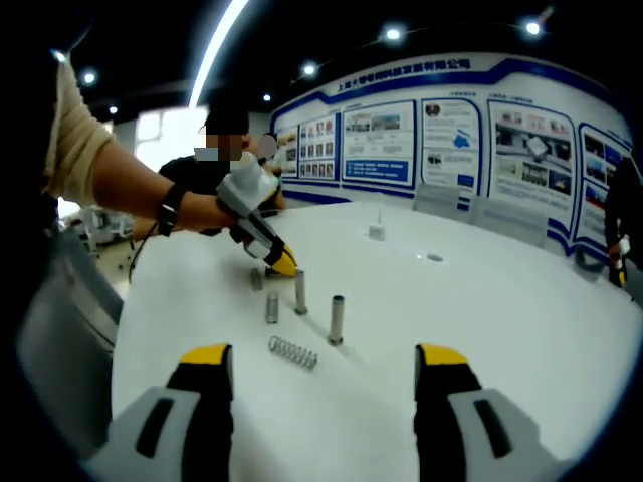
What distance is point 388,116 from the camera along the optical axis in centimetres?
208.1

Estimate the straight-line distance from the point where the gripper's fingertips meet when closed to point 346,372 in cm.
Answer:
7.2

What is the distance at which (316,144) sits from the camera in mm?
3187

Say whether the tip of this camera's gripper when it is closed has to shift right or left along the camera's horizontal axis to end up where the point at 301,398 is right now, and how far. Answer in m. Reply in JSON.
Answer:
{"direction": "left", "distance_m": 0.023}

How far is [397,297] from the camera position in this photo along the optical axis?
291 mm

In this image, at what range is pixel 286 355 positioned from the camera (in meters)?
0.185

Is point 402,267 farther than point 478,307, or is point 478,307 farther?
point 402,267

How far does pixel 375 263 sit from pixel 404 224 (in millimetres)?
398

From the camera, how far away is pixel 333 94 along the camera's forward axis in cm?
264.5

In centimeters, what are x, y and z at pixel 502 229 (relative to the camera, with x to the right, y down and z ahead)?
(80.7, -8.5, 70.3)

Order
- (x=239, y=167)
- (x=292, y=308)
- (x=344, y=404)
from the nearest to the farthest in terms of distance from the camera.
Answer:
(x=344, y=404), (x=239, y=167), (x=292, y=308)

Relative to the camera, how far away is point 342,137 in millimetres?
2734

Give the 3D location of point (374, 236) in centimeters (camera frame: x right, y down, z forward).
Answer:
(12.7, -3.0, 53.1)

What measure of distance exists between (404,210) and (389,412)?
100.5 cm

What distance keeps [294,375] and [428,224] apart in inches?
29.96

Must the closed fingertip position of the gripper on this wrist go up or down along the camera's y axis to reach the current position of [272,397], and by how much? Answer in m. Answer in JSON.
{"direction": "down", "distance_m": 0.063}

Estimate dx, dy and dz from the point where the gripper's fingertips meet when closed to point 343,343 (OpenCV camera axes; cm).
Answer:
(1.6, 4.0, 8.3)

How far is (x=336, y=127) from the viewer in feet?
9.089

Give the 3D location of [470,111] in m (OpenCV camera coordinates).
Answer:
(1.397, -1.305, 1.337)

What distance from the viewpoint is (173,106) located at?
109.04 inches

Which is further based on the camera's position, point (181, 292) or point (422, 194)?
point (422, 194)

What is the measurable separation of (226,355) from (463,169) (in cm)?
221.0

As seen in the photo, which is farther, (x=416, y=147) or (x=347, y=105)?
(x=347, y=105)

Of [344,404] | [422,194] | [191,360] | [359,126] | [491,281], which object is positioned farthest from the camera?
[359,126]

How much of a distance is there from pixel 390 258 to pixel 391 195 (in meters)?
2.167

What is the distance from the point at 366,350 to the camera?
19.7 centimetres

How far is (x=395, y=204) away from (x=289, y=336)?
2.409m
